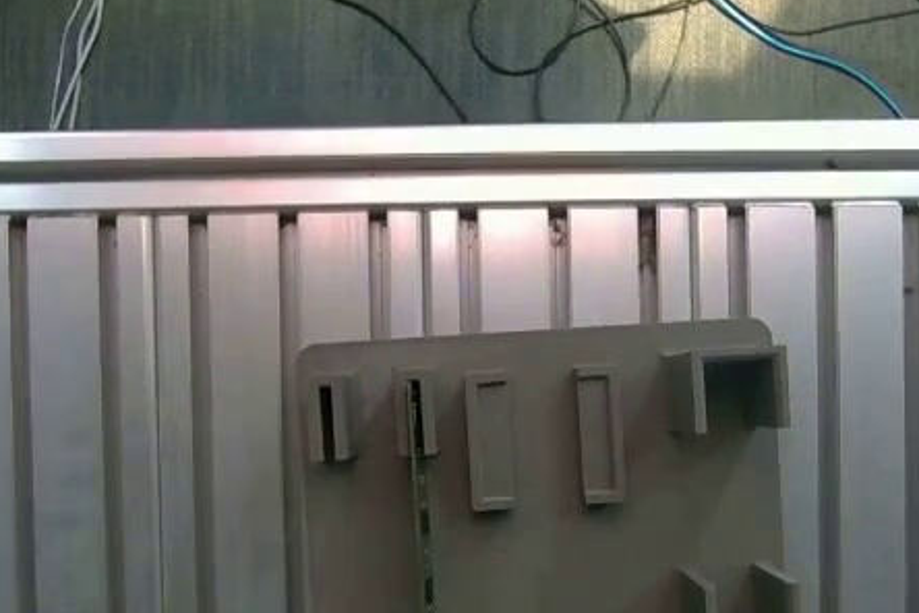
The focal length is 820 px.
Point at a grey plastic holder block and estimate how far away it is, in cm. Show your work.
Position in the image: (599, 388)
Edge pixels: (597, 367), (605, 504)
Size in pixels = √((605 − 597)² + (504 − 367)²) = 137 px
Actual size ≈ 5.7 cm
Distance = focal length × actual size ÷ size in pixels = 820 × 5.7 ÷ 137 = 34.1 cm
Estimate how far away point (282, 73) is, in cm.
118.4
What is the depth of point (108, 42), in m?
1.184
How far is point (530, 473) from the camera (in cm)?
35.5
